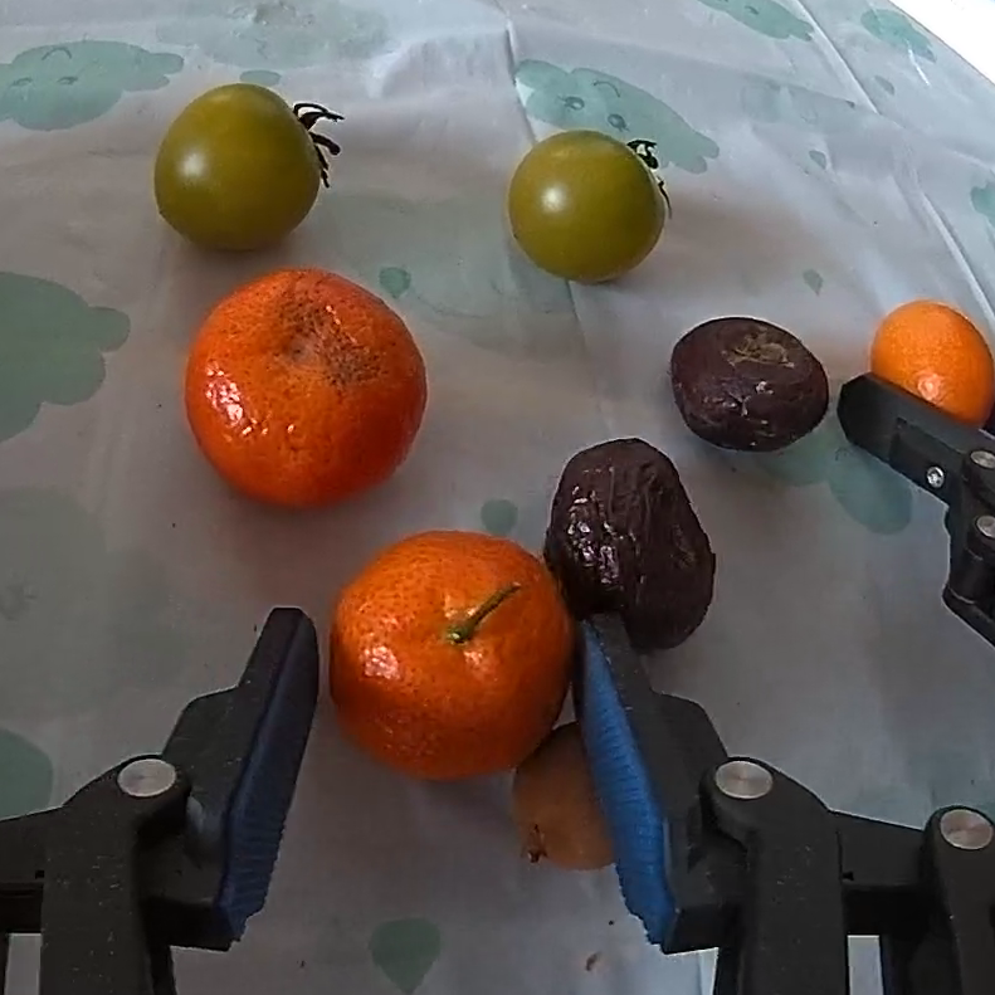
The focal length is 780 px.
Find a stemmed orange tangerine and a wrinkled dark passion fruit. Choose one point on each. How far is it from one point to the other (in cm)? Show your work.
Stemmed orange tangerine: at (452, 654), depth ≈ 10.5 cm
Wrinkled dark passion fruit: at (628, 541), depth ≈ 12.4 cm
Gap in the image plane ≈ 3.2 cm
Depth gap = 12.4 - 10.5 = 1.9 cm
Distance = sqrt(gap in the image plane^2 + depth gap^2) = sqrt(3.2^2 + 1.9^2) = 3.7 cm
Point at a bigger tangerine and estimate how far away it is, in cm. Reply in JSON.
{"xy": [303, 384], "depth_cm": 12.2}
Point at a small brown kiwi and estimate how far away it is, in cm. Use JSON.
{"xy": [561, 799], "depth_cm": 11.0}
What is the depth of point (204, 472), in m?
0.144
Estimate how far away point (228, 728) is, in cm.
8.6
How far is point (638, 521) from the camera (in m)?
0.125
